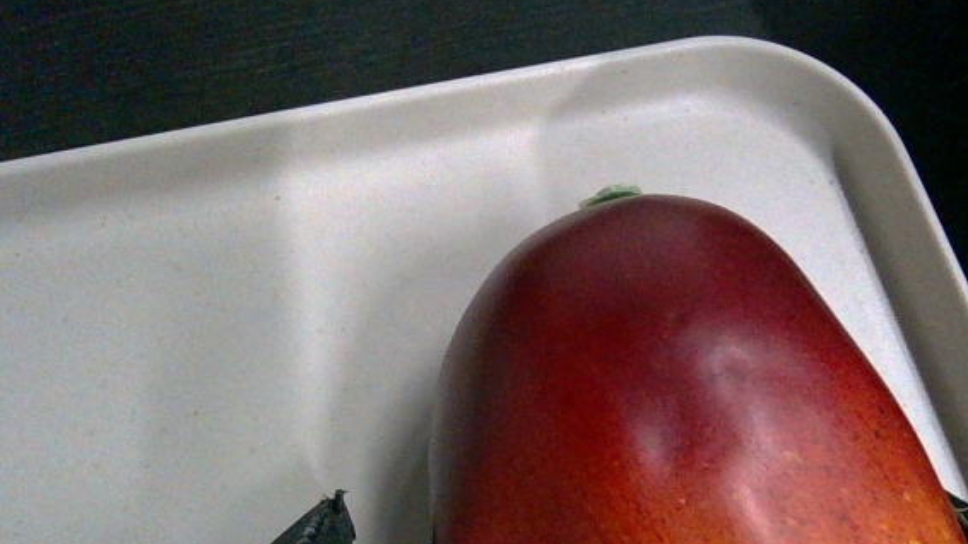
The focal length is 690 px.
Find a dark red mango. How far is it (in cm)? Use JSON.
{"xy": [717, 491], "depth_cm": 6.7}
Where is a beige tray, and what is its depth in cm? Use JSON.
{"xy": [223, 319], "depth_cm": 12.5}
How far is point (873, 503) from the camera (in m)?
0.069
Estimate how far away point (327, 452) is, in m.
0.118
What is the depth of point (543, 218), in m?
0.133
